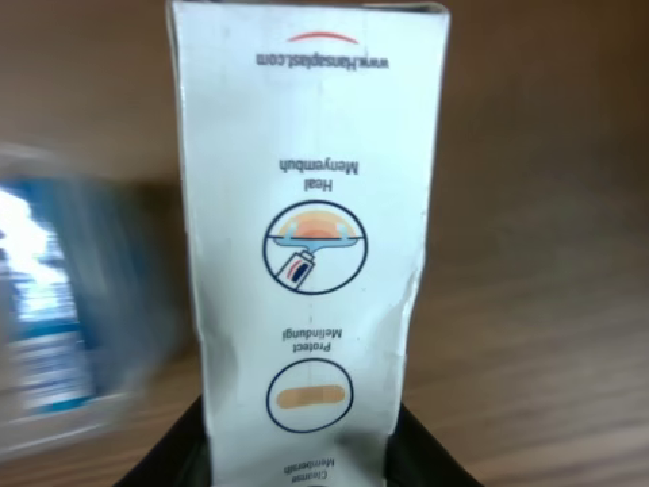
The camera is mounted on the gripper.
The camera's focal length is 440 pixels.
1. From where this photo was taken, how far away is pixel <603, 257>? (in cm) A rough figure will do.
The depth is 27 cm.
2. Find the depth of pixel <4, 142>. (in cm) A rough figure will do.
27 cm or so.
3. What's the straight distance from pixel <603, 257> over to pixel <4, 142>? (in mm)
About 382 mm, straight-line.
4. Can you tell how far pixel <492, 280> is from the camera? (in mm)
Maybe 273 mm.
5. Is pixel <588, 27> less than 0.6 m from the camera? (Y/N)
Y
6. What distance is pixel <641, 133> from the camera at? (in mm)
Looks like 263 mm.
